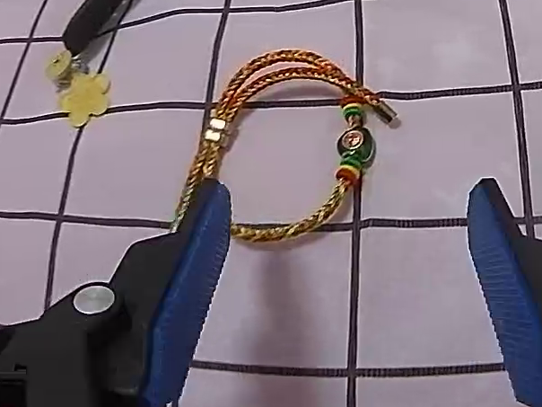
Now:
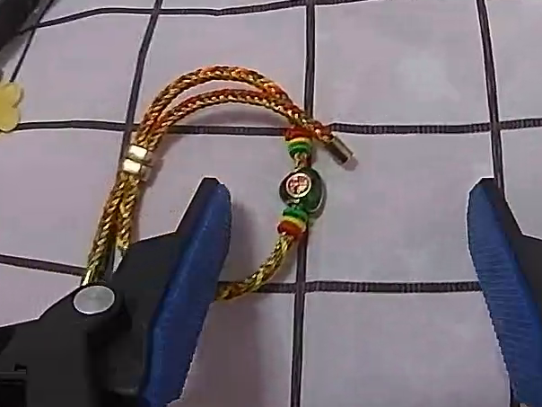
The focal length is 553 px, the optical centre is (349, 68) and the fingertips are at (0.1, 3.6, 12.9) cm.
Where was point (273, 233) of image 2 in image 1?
[332, 181]
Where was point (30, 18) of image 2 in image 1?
[109, 21]
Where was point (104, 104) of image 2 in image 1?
[185, 88]
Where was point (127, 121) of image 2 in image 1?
[207, 101]
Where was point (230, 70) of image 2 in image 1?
[293, 53]
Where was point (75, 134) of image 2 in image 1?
[161, 113]
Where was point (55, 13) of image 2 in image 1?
[133, 16]
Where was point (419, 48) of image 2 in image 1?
[450, 29]
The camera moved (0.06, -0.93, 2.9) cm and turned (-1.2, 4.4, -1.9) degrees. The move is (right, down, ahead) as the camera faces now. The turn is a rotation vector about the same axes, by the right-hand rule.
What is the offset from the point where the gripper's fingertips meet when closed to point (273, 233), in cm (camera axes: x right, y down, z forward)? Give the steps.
Same point in image 1: (332, 181)
Lens distortion: too large to triangulate
Estimated depth ≈ 11.9 cm
Right of the camera ≈ -1.7 cm
Down from the camera ≈ 3.7 cm
Offset = (right, down, depth) - fingertips = (-1.7, 3.7, 11.9) - (0.1, 3.6, 12.9) = (-1.8, 0.1, -1.0) cm
Would closing now pinch that exact spot? yes
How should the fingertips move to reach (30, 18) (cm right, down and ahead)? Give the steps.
Same point in image 1: (109, 21)
Lens distortion: too large to triangulate
Estimated depth ≈ 16.3 cm
Right of the camera ≈ -10.7 cm
Down from the camera ≈ -1.7 cm
Offset = (right, down, depth) - fingertips = (-10.7, -1.7, 16.3) - (0.1, 3.6, 12.9) = (-10.8, -5.3, 3.4) cm
Would closing now pinch that exact spot? no
